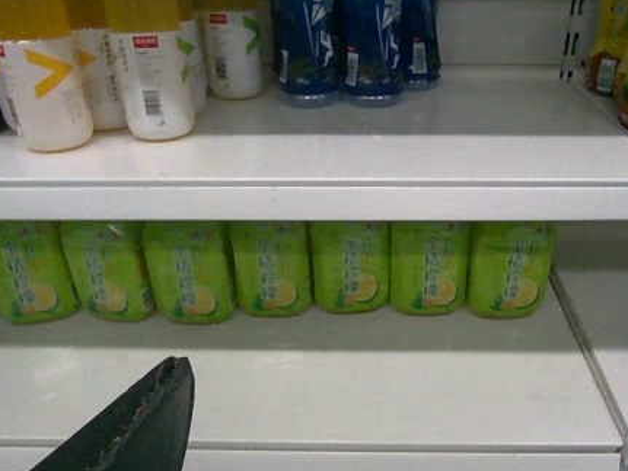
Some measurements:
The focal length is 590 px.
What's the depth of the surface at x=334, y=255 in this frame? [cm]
About 69.5 cm.
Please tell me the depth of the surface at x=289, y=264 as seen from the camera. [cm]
Its depth is about 70.7 cm.
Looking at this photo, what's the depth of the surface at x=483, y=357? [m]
I'd say 0.661 m.
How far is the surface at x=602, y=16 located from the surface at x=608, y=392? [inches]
Straight line: 16.9 in.
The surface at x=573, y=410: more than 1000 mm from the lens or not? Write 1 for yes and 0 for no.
0
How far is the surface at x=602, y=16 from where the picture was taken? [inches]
I'd say 25.7 in.
